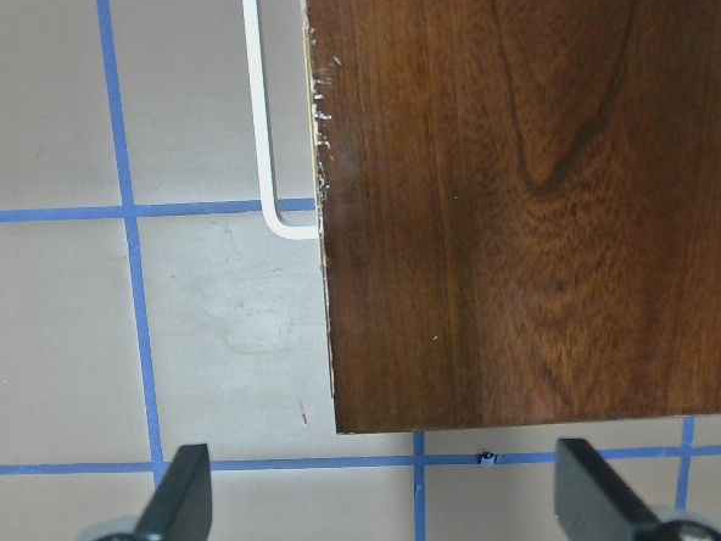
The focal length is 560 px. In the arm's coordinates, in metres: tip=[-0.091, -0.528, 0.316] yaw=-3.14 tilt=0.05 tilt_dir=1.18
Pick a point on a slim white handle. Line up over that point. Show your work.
Slim white handle: at (297, 233)
Spot straight below the gripper: (366, 332)
Error right in the picture ≈ -0.037 m
Error up in the picture ≈ 0.041 m
Picture right, in the arm's axes = (cos(yaw), sin(yaw)) = (cos(-3.14), sin(-3.14)) = (-1.000, -0.002)
Picture up, in the arm's axes = (-sin(yaw), cos(yaw)) = (0.002, -1.000)
Move = error right × picture right + error up × picture up = -0.037 × (-1.000, -0.002) + 0.041 × (0.002, -1.000) = (0.037, -0.041) m
New position = tip + move = (-0.091, -0.528) + (0.037, -0.041) = (-0.054, -0.569) m
Distance to move = √(0.037² + (-0.041)²) = 0.055 m
Lined up already (within 0.02 m)? 0.055 ≥ 0.02, so no
